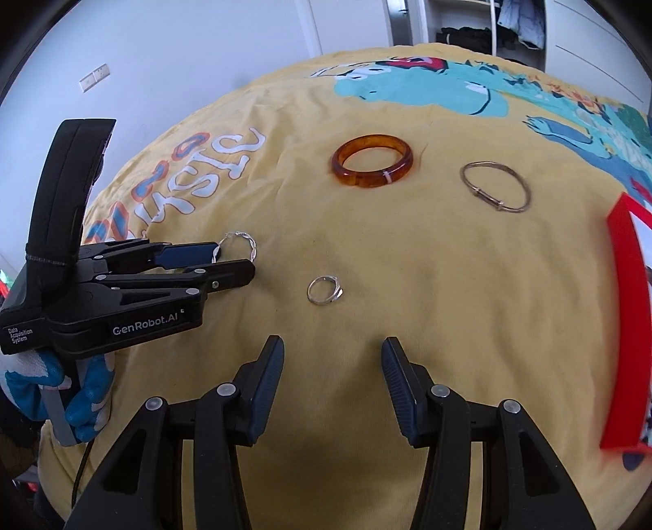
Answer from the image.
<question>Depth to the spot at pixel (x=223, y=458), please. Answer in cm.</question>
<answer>About 4 centimeters.</answer>
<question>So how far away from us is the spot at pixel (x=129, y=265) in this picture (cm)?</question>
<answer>About 14 centimeters.</answer>
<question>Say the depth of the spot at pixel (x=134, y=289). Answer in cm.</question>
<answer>About 9 centimeters.</answer>
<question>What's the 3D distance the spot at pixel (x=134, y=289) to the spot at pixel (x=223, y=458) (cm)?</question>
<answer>About 9 centimeters.</answer>
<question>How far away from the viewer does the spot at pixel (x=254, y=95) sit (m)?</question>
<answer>About 0.44 meters.</answer>
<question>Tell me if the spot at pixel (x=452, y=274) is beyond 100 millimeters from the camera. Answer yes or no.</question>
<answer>Yes.</answer>
